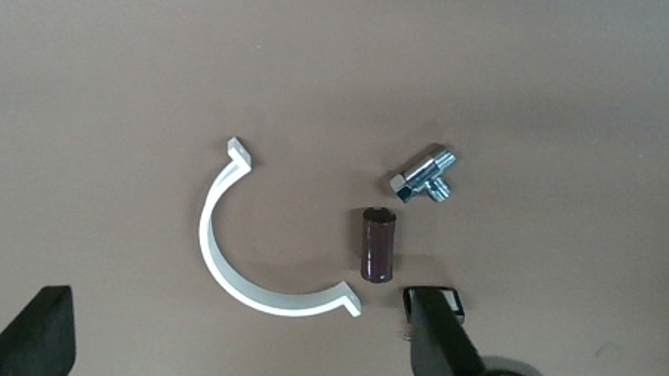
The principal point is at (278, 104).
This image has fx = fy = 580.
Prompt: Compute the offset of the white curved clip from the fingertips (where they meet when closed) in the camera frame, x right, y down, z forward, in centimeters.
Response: [0.8, 12.3, 36.7]

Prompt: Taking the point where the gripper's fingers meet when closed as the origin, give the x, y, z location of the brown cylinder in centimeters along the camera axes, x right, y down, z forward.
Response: [9.7, 3.8, 33.3]

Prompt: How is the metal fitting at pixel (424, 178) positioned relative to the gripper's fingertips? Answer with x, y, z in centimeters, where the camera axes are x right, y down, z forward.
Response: [13.4, 0.1, 32.3]

